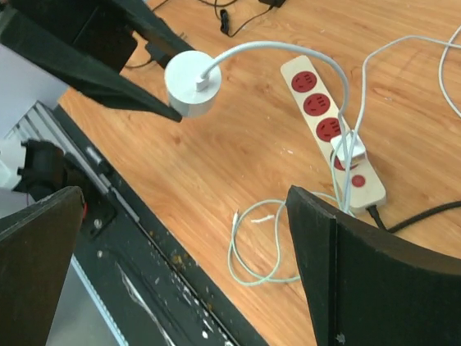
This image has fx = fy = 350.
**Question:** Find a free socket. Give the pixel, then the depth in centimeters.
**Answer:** (307, 82), 51.8cm

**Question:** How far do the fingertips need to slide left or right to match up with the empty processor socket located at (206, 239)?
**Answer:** I don't see the empty processor socket anywhere in the frame.

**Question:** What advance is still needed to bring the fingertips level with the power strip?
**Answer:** 27.9cm.

